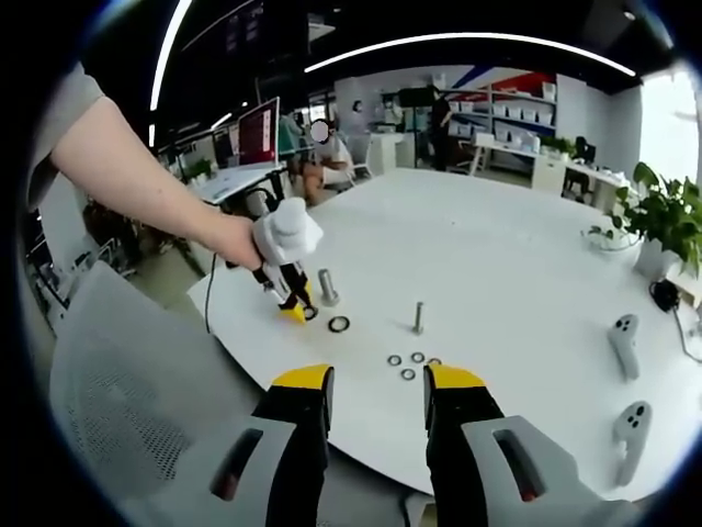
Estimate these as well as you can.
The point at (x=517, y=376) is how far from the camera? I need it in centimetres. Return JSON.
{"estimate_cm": 24.1}
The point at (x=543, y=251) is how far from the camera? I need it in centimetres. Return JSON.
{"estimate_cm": 46.5}
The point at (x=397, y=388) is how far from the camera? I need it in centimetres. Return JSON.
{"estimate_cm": 26.2}
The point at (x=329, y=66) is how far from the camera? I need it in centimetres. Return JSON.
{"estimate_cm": 417.5}
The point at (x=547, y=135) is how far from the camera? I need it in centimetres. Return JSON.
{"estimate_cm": 334.2}
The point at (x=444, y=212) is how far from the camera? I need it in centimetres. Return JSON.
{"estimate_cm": 67.8}
